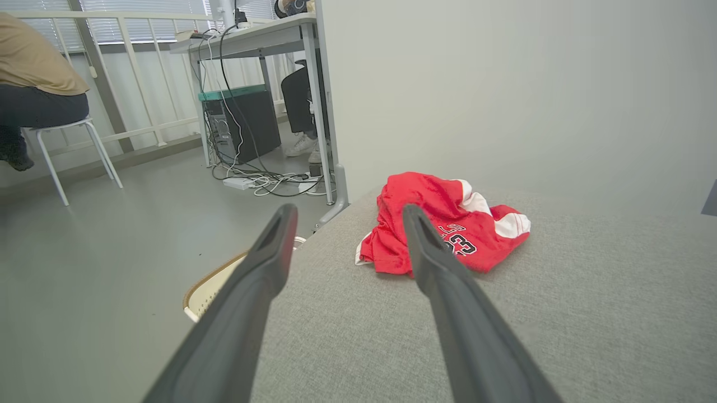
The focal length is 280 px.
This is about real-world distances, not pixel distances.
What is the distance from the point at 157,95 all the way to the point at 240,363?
2.93 meters

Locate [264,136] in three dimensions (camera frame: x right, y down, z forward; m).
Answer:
(-0.691, -0.417, 2.007)

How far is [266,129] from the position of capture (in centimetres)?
201.1

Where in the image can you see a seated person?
(34,84)

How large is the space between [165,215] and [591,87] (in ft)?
5.82

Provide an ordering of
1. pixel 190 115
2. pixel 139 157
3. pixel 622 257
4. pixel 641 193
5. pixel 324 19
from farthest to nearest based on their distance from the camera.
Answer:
pixel 190 115 > pixel 139 157 > pixel 324 19 > pixel 641 193 > pixel 622 257

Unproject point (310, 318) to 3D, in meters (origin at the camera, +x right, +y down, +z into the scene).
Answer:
(-0.047, 0.124, 0.268)

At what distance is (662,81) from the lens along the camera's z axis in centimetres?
51.1

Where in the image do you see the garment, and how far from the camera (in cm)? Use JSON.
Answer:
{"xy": [447, 223], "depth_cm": 36.7}

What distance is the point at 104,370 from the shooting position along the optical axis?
684 millimetres

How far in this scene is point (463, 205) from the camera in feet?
1.22

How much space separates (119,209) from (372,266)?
6.299 ft

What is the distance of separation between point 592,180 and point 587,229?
0.42 m

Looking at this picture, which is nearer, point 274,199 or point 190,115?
point 274,199

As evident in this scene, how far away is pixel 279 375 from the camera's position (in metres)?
0.21

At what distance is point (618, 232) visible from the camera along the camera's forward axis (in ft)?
1.06

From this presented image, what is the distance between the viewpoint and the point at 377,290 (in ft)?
0.94

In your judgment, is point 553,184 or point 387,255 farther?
point 553,184

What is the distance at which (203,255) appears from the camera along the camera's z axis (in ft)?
3.53
